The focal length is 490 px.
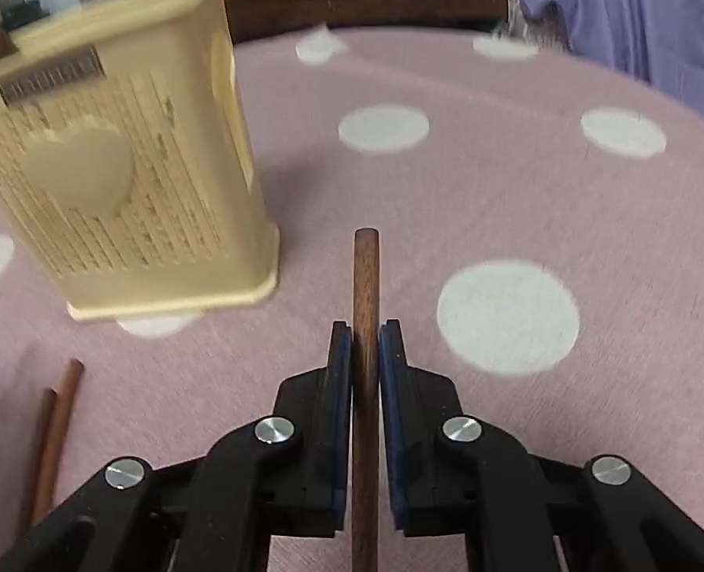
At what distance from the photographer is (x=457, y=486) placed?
2.97 inches

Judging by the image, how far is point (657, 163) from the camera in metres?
0.28

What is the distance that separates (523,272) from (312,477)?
19.2 centimetres

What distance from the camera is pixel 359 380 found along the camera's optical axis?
12.0 cm

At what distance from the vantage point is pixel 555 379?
0.20 metres

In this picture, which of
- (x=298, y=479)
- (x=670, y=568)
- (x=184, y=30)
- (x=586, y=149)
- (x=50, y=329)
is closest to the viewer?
(x=670, y=568)

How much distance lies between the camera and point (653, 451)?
6.44 inches

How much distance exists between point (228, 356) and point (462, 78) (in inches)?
12.38

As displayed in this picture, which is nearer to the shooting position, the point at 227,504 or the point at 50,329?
the point at 227,504

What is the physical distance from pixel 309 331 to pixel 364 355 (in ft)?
0.38

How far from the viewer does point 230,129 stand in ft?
0.64

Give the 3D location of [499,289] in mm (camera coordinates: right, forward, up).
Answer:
(74, 235, -3)

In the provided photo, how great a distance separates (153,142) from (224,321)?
104mm

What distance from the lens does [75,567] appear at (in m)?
0.06

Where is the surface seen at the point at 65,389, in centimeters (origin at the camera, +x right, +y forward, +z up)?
(-14.9, 21.9, -5.9)

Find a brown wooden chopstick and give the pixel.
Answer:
[366,272]

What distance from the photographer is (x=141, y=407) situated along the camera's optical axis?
214 mm

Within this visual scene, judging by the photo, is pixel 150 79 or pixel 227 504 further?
pixel 150 79
